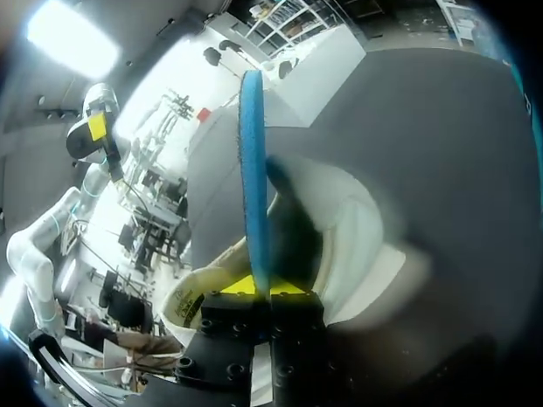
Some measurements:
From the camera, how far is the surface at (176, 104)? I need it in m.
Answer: 1.292 metres
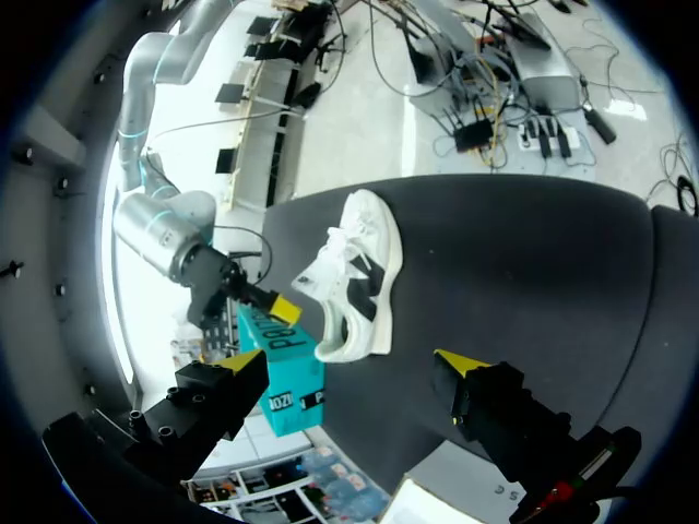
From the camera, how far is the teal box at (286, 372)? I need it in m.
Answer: 0.503 metres
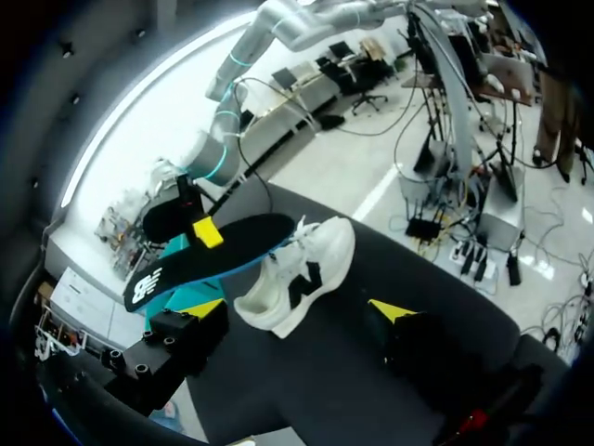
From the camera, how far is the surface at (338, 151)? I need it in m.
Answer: 2.196 metres
